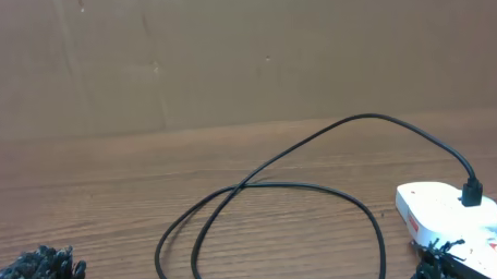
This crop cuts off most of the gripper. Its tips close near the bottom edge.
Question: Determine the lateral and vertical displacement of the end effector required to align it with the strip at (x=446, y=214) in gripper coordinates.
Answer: 16.6 cm right, 10.9 cm down

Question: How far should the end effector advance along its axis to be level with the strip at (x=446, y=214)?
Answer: 16.9 cm

